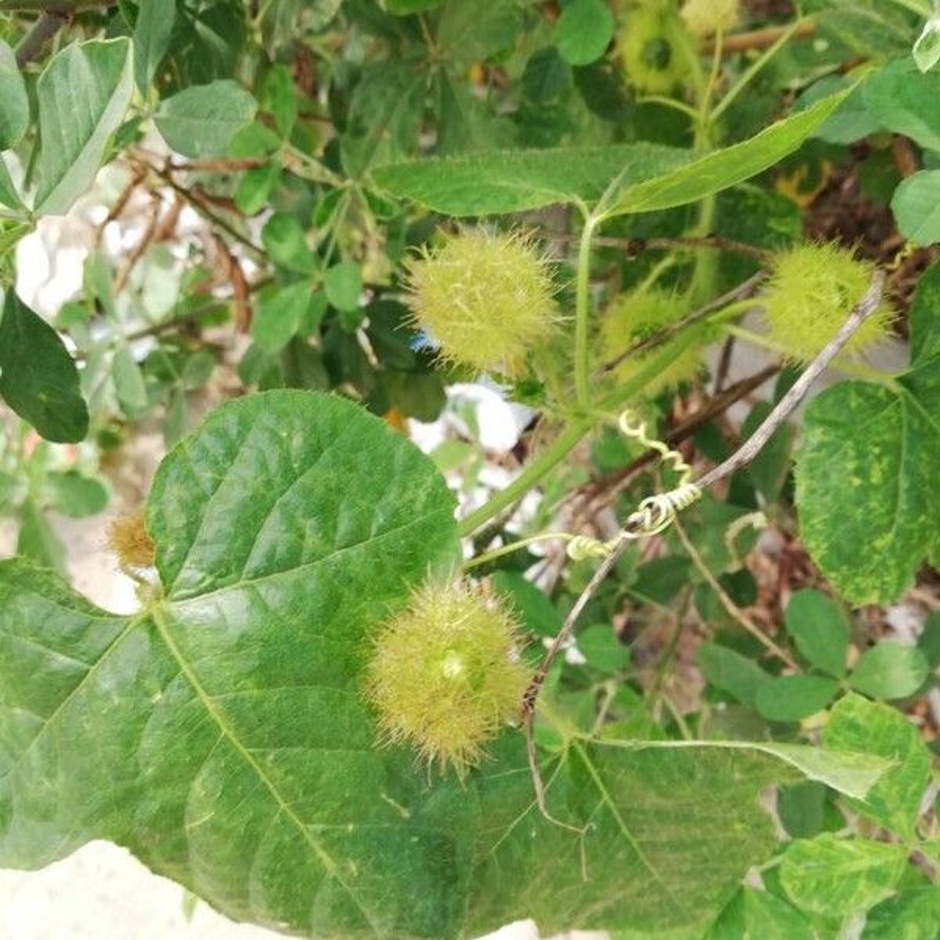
Operator: Is the hairy green fruit at (448, 674) more than 70 mm in width? True or false?
Robot: false
Operator: What's the span of the hairy stem at (583, 317) along its longest direction? I need it in mm.
Robot: 39
Operator: Please tell me how long the green leaf at (594, 174) is. I need it in mm.
Robot: 99
Operator: To grasp the hairy stem at (583, 317), what opening width is needed? I need it in mm.
Robot: 3
